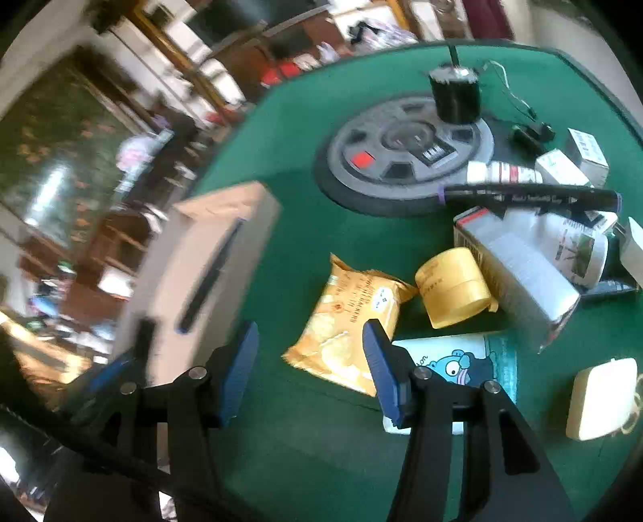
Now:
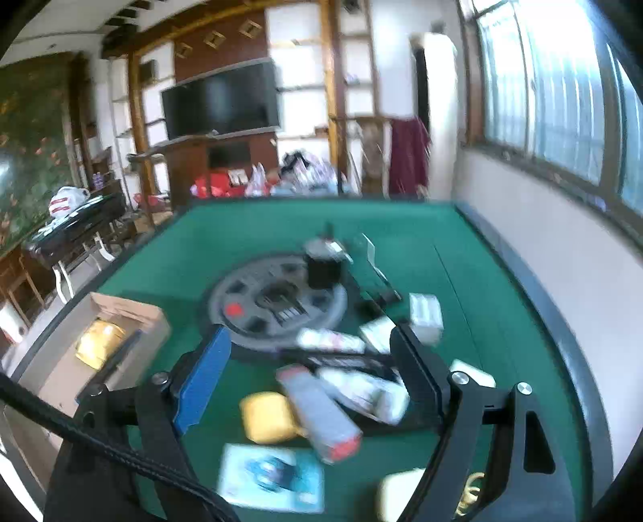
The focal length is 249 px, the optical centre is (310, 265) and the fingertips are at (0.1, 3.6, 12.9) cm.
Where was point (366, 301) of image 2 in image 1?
[518, 136]
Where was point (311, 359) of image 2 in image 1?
[496, 199]
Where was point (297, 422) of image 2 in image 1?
[491, 289]
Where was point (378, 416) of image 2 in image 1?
[583, 277]
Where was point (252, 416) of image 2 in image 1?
[439, 286]
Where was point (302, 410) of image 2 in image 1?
[505, 267]
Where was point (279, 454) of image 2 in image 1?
[463, 344]
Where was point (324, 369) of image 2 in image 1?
[513, 211]
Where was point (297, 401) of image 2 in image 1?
[495, 256]
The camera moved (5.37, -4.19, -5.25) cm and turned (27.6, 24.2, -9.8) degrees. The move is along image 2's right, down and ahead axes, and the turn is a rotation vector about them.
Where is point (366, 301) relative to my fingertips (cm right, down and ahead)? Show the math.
Same point in image 1: (518, 136)
Lens distortion: too large to triangulate
Depth by eye ≈ 30.4 cm
Right of the camera ≈ 7.0 cm
Down from the camera ≈ 4.6 cm
Offset = (right, down, depth) − fingertips = (7.0, 4.6, 30.4) − (0.1, 3.6, 12.9) = (6.9, 1.0, 17.5) cm
Between the fingers? no
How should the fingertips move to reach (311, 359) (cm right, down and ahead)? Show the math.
Same point in image 1: (496, 199)
Lens distortion: too large to triangulate
Depth by eye ≈ 21.2 cm
Right of the camera ≈ 0.1 cm
Down from the camera ≈ 8.5 cm
Offset = (right, down, depth) − fingertips = (0.1, 8.5, 21.2) − (0.1, 3.6, 12.9) = (0.0, 4.9, 8.3) cm
Between the fingers? no
